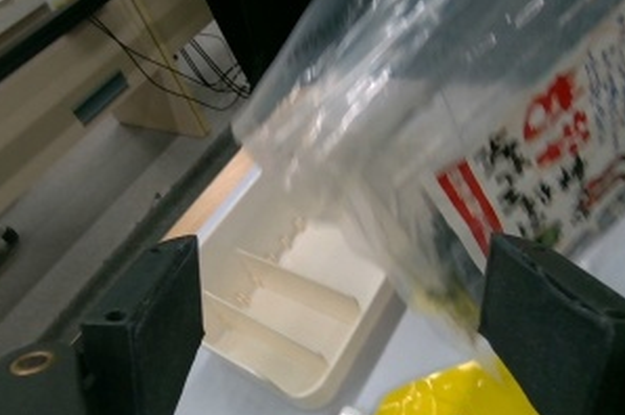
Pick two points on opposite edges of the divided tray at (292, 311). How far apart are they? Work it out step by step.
Actual span ~ 15.8 cm
Edge pixels: (205, 234), (357, 353)
Span in the image = sqrt((357 - 205)**2 + (353 - 234)**2) = 193 px
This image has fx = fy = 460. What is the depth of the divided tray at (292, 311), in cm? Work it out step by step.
Distance = focal length * actual span / span in the image = 460 * 15.8 / 193 = 37.7 cm
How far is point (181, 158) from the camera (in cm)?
174.9
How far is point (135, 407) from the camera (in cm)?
7.1
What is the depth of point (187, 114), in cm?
172.2
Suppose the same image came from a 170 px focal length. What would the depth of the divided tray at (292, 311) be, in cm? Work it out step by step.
Distance = focal length * actual span / span in the image = 170 * 15.8 / 193 = 13.9 cm
